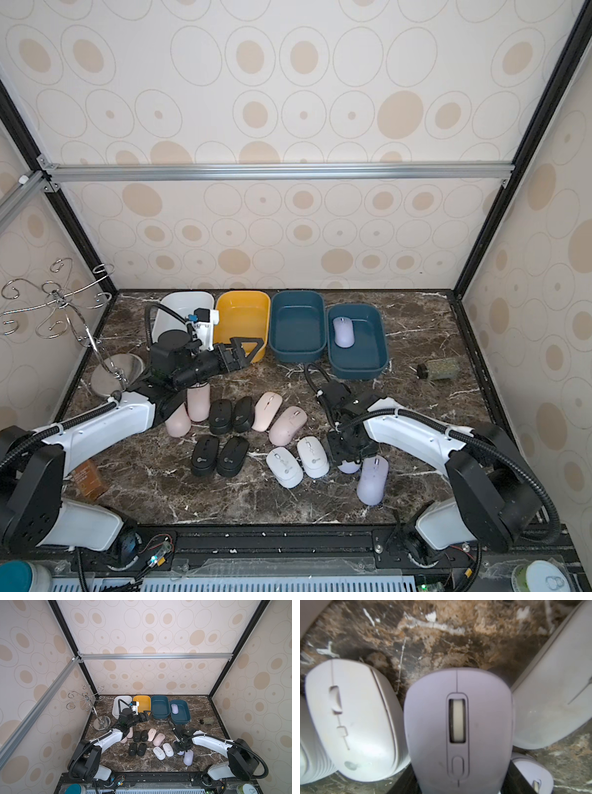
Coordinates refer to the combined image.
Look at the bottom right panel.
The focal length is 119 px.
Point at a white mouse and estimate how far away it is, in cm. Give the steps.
Location: (353, 718)
Opposite edges: (333, 659), (383, 778)
Apparent span = sqrt((383 - 333)^2 + (778 - 659)^2) = 129 px
Real span ≈ 8.6 cm
Distance from the camera = focal length * real span / apparent span = 119 * 8.6 / 129 = 7.9 cm
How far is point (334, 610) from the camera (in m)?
0.078
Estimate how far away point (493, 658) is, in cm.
9.0
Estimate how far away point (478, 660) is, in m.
0.090
